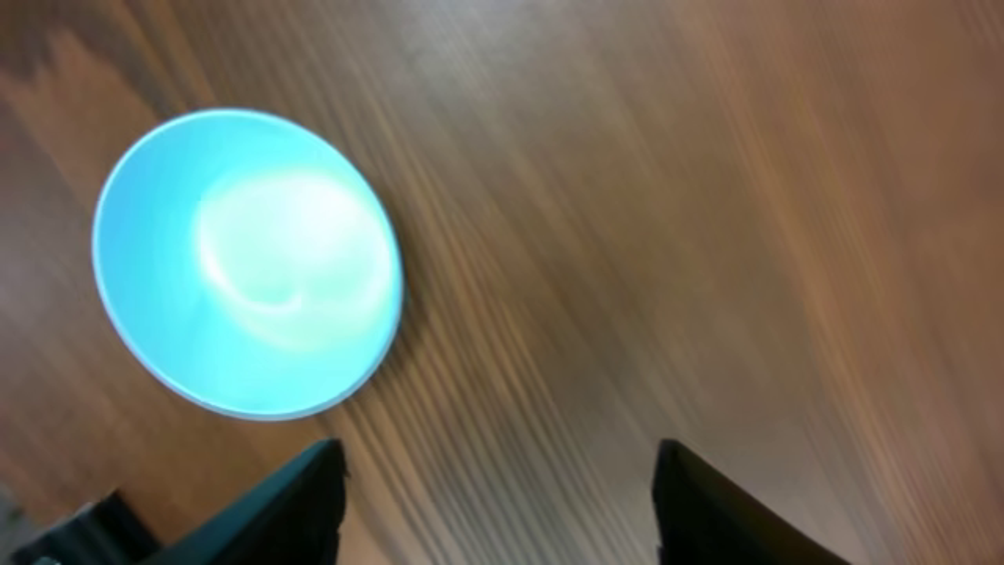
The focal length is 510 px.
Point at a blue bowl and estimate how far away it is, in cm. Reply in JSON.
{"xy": [248, 273], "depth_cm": 24.4}
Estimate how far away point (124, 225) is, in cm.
21.2
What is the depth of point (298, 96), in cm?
22.9
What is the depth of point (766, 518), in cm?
6.4
